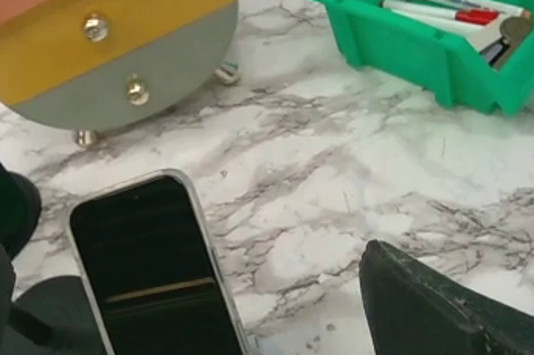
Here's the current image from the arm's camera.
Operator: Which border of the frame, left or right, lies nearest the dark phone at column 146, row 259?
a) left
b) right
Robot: a
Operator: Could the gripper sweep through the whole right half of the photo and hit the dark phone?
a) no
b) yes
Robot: a
